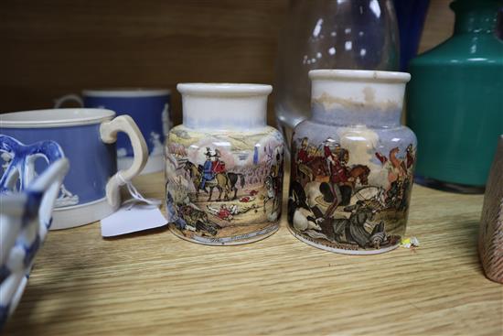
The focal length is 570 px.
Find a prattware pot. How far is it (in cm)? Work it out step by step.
Pixel: (352, 163)
Edge pixels: (345, 253), (361, 71)
Size in the image = sqrt((361 - 345)**2 + (253 - 71)**2) = 183 px
Real size ~ 10.9 cm
Distance = focal length * real size / size in the image = 570 * 10.9 / 183 = 34.0 cm
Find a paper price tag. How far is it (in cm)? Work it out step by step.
Pixel: (132, 220)
Edge pixels: (101, 226), (162, 214)
Size in the image = sqrt((162 - 101)**2 + (226 - 214)**2) = 62 px
Real size ~ 4.1 cm
Distance = focal length * real size / size in the image = 570 * 4.1 / 62 = 37.7 cm
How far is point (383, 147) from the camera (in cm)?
33.1
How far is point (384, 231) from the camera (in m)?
0.345
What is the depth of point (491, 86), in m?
0.422
